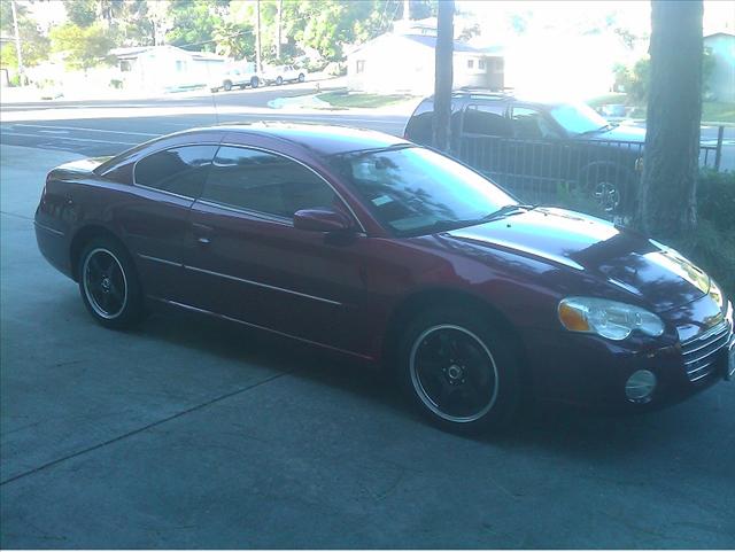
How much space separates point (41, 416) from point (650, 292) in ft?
11.0

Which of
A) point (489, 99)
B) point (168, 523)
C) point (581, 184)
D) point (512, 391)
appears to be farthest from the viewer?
point (489, 99)

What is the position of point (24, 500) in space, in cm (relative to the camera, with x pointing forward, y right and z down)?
(404, -153, 101)

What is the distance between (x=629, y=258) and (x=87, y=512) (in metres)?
3.14

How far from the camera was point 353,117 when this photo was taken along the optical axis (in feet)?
117

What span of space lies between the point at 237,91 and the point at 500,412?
189 feet

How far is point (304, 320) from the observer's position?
5.40 m

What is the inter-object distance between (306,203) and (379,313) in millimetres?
908

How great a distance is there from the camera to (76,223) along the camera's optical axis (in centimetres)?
664

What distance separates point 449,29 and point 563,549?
7710 millimetres

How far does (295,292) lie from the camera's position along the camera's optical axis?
541 centimetres

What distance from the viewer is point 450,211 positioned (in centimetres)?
557

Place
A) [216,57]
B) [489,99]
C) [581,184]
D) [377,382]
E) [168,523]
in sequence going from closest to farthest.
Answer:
[168,523] → [377,382] → [581,184] → [489,99] → [216,57]

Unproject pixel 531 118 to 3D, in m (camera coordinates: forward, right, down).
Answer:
(13.28, 2.41, -2.31)

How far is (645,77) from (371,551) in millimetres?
41749

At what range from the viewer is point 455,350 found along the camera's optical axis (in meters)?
4.80

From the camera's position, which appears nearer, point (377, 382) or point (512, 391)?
point (512, 391)

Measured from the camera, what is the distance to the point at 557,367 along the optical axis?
4504mm

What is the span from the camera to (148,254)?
243 inches

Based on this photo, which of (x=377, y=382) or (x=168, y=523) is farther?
(x=377, y=382)

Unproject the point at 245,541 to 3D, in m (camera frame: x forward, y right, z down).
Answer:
(3.71, -0.50, 1.09)

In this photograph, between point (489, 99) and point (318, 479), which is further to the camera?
point (489, 99)

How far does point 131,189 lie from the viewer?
639 cm
